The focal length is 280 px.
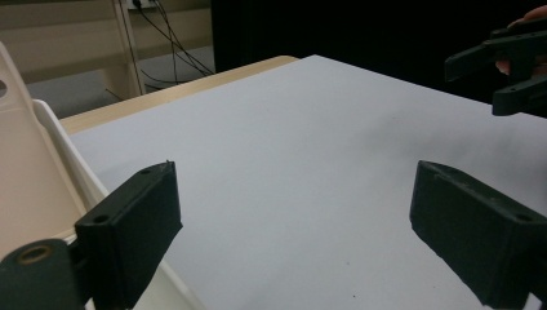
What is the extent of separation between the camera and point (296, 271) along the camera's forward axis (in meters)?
0.218

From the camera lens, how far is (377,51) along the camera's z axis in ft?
3.630

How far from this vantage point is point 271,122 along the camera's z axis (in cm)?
41.0

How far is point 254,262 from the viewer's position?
0.223 meters

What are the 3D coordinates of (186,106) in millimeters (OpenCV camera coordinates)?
(-134, -75, 435)

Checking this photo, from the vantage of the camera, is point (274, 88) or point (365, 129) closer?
point (365, 129)

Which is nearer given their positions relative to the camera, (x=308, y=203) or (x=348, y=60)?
(x=308, y=203)

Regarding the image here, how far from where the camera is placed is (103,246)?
0.200 feet

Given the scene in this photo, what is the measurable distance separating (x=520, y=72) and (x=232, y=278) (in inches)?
12.71

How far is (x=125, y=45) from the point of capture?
1.464m

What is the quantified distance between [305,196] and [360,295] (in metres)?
0.106

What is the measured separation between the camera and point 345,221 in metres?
0.264

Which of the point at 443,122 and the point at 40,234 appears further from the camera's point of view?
the point at 443,122

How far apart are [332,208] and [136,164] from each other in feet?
0.721

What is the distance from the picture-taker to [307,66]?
2.032 feet

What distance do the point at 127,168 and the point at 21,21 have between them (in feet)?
4.384

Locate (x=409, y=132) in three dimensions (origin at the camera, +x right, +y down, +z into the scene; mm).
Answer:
(200, -33, 408)

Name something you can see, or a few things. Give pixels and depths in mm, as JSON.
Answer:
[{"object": "case", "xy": [26, 175], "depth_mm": 218}]
